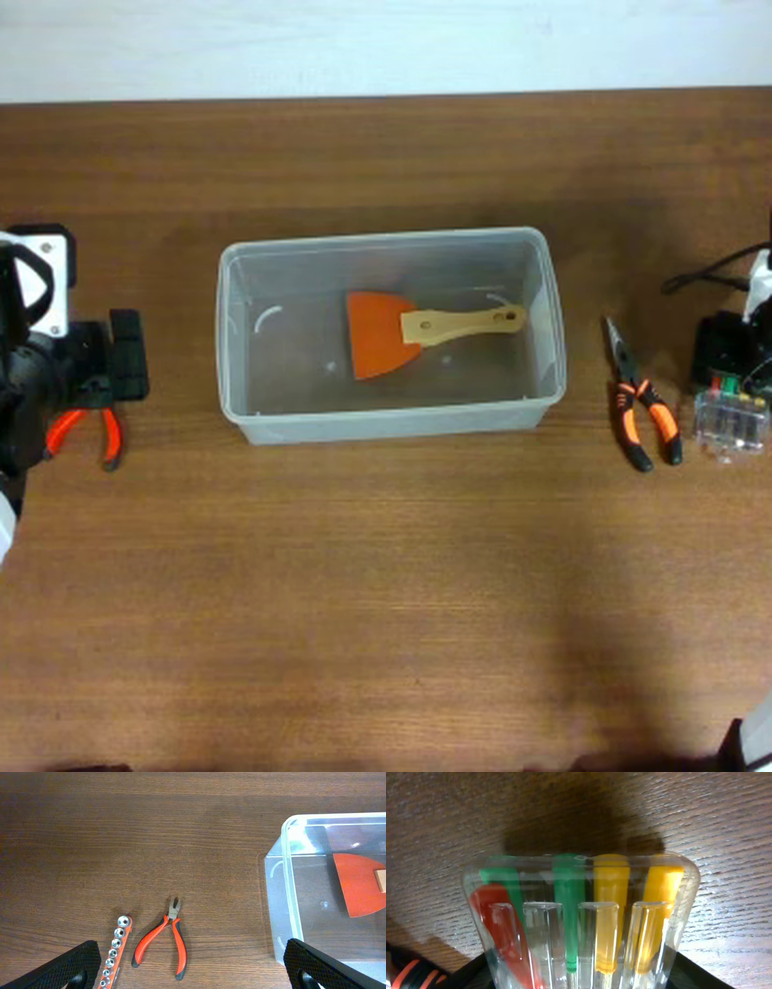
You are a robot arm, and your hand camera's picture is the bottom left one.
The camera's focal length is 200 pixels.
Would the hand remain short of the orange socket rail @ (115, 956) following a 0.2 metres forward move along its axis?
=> No
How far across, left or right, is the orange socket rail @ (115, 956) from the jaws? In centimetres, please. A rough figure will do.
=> Left 11 centimetres
